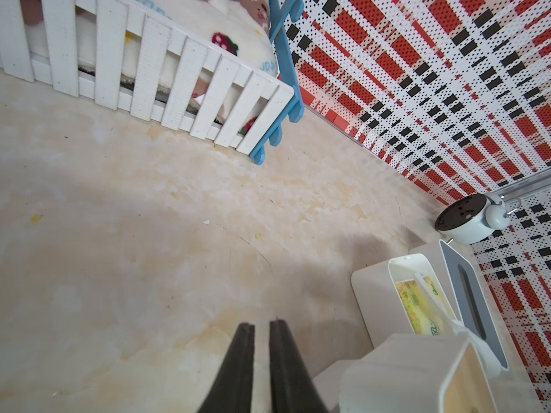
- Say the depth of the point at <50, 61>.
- 18.3 cm
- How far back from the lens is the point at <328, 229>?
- 36.1 cm
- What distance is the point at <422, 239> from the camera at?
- 54.9 cm
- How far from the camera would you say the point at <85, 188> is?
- 18.7 cm
